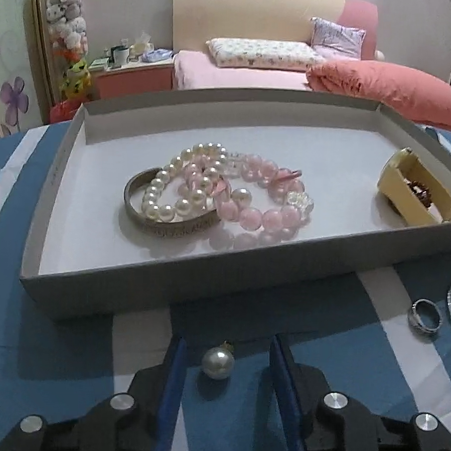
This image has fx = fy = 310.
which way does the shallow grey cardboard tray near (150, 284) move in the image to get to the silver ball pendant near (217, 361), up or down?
Down
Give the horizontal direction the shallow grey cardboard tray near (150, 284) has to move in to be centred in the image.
Right
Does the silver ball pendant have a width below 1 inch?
Yep
